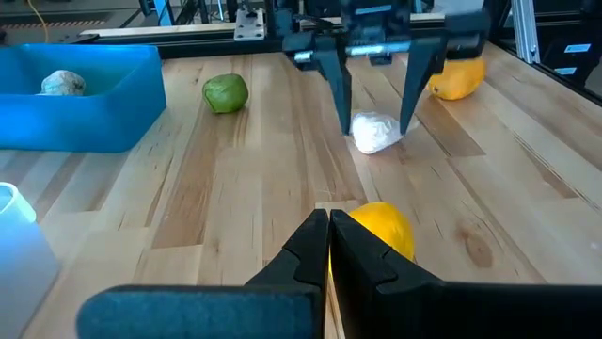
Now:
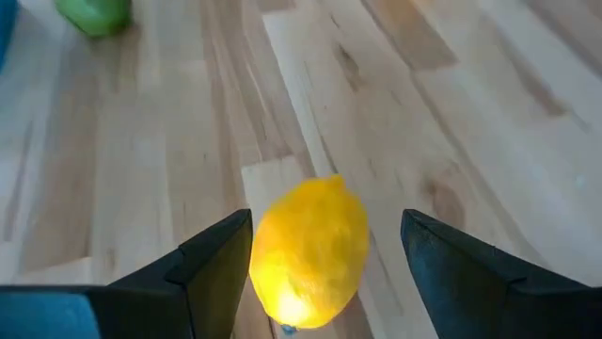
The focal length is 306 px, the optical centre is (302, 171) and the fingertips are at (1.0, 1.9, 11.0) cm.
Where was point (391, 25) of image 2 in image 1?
[433, 127]
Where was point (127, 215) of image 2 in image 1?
[230, 221]
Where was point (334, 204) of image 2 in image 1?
[391, 214]
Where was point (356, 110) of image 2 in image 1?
[404, 176]
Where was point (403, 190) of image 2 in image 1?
[441, 233]
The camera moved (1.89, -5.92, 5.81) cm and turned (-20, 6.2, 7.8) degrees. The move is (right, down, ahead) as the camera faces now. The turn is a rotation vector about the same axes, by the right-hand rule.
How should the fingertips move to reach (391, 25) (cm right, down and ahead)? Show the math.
Match in image 1: (433, 127)
Lens distortion: small
Without the rotation = (433, 127) rotated by (20, -6.2, -7.8) degrees = (394, -6)
Shift in y = -6 - 25 = -31 px
Pixels from centre = -6 - 171 = -177 px
Depth = (focal length * move down - pixels from centre * move ahead) / shift = (306 * (-5.92) - (-177) * 5.81) / (-31) = (-1811.52 - (-1028.37)) / (-31) = -783.15 / (-31) = 25.3 cm
Right of the camera = (x - centre x) * depth / focal length = (391 - 302) * 25.3 / 306 = 7.4 cm
Down from the camera = (y - centre y) * depth / focal length = (25 - 171) * 25.3 / 306 = -12.1 cm
From the fingertips = (right, down, depth) - fingertips = (7.4, -12.1, 25.3) - (1.0, 1.9, 11.0) = (6.4, -14.0, 14.3) cm
Would closing now pinch that exact spot? no
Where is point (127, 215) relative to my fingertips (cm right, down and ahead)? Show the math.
Match in image 1: (230, 221)
Lens distortion: small
Without the rotation = (230, 221) rotated by (20, -6.2, -7.8) degrees = (194, 125)
Shift in y = 125 - 215 = -90 px
Pixels from centre = 125 - 171 = -46 px
Depth = (focal length * move down - pixels from centre * move ahead) / shift = (306 * (-5.92) - (-46) * 5.81) / (-90) = (-1811.52 - (-267.26)) / (-90) = -1544.26 / (-90) = 17.2 cm
Right of the camera = (x - centre x) * depth / focal length = (127 - 302) * 17.2 / 306 = -9.8 cm
Down from the camera = (y - centre y) * depth / focal length = (215 - 171) * 17.2 / 306 = 2.5 cm
From the fingertips = (right, down, depth) - fingertips = (-9.8, 2.5, 17.2) - (1.0, 1.9, 11.0) = (-10.8, 0.6, 6.2) cm
Would closing now pinch that exact spot? no
